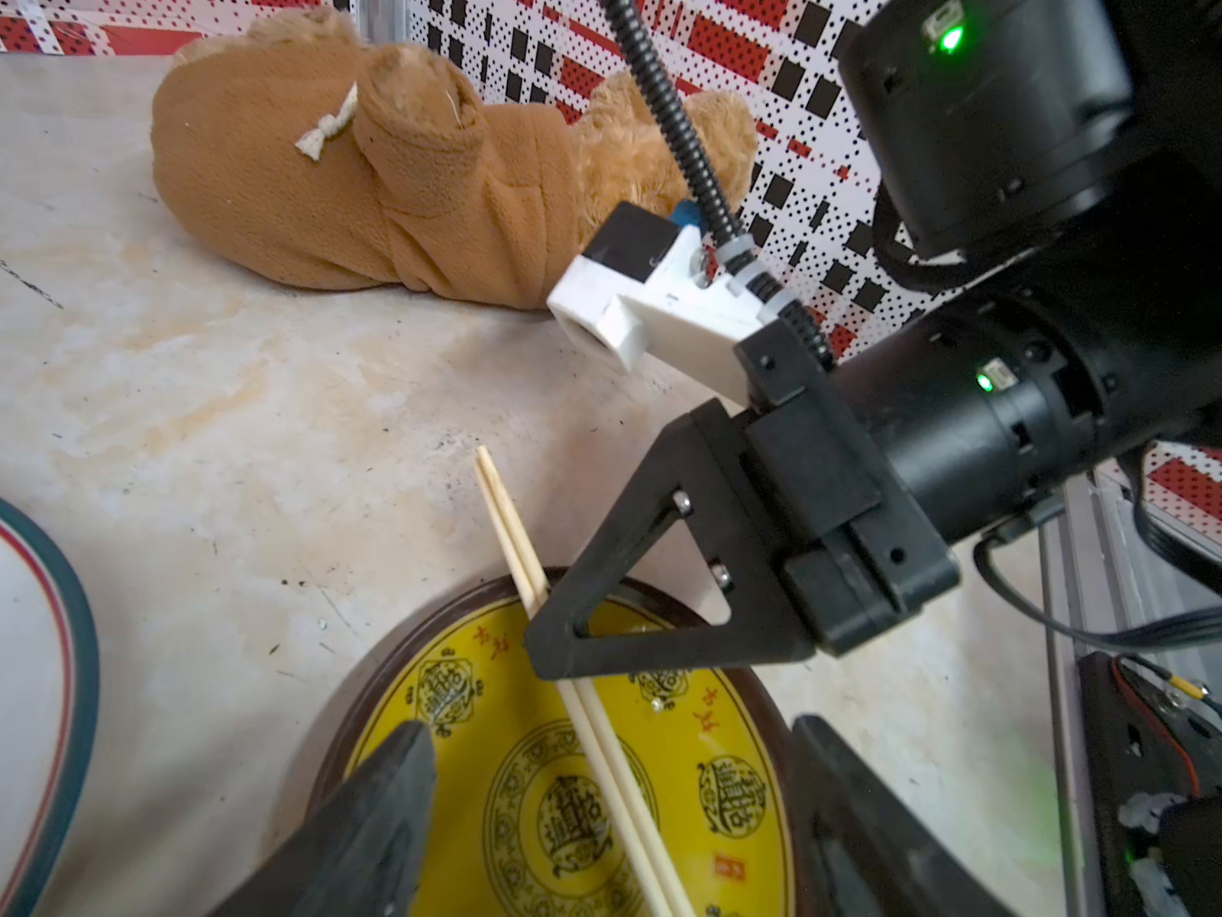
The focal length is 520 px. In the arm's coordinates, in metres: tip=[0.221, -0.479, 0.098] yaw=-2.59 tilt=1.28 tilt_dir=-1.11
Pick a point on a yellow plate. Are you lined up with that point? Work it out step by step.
Yellow plate: pixel (526, 854)
Where the gripper would land, going straight down: (529, 844)
Offset right in the image: about -0.001 m
Offset up in the image: about -0.002 m
Image right, in the arm's axes = (cos(yaw), sin(yaw)) = (cos(-2.59), sin(-2.59)) = (-0.852, -0.524)
Image up, in the arm's axes = (-sin(yaw), cos(yaw)) = (0.524, -0.852)
Move = offset right * image right + offset up * image up = -0.001 * (-0.852, -0.524) + (-0.002) * (0.524, -0.852) = (0.000, 0.002) m
Goal = tip + move = (0.221, -0.479) + (0.000, 0.002) = (0.221, -0.477) m
Distance to move = sqrt(0.000^2 + 0.002^2) = 0.002 m
Lined up (within 0.02 m)? 0.002 < 0.02, so yes
